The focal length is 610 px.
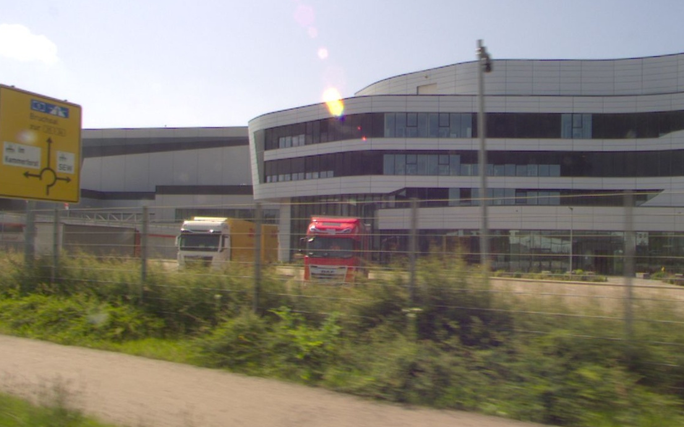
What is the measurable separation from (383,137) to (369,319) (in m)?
61.0

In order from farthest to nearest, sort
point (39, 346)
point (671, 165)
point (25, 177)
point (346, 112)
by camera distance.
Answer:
1. point (346, 112)
2. point (671, 165)
3. point (25, 177)
4. point (39, 346)

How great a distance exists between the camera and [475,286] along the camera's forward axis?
22.9ft

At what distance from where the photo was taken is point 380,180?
67513 millimetres

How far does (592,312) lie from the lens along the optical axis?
618 cm

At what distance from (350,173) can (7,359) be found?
6207cm

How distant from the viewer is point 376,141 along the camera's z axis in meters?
67.8

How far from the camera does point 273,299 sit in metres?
8.65

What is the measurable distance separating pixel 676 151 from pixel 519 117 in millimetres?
16747

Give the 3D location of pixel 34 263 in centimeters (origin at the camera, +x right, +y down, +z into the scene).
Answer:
(-579, 93, 1218)

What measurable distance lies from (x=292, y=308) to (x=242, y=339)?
94 centimetres

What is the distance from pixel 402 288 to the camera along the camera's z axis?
742cm

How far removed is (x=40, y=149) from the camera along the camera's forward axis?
14422mm

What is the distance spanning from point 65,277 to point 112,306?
249 cm

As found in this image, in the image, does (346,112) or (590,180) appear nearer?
(590,180)

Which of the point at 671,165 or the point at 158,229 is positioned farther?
the point at 671,165

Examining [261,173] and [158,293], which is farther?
[261,173]

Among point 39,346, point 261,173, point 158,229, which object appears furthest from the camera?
point 261,173

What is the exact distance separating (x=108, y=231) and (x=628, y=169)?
63.1 meters

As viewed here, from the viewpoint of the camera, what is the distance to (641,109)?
206 feet

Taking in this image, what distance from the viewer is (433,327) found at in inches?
287

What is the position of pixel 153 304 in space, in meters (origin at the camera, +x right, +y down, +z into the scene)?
(-2.95, 1.39, 9.95)

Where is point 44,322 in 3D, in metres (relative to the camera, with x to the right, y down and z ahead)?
(-4.61, 1.65, 9.99)
